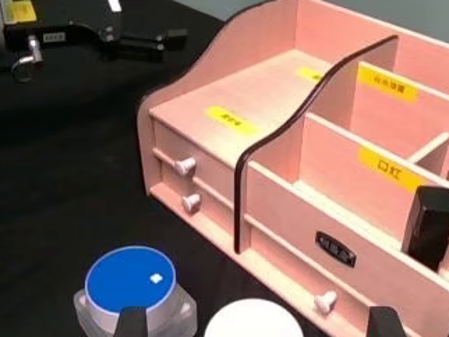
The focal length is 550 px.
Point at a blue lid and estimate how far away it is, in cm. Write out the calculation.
Pixel: (134, 275)
Endpoints: (85, 279), (174, 279)
Size in the image = 174 - 85 = 89 px
Real size ≈ 5.3 cm
Depth = focal length × real size / size in the image = 550 × 5.3 / 89 = 32.8 cm
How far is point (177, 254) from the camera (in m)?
0.422
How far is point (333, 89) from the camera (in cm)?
40.2
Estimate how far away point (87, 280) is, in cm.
32.8
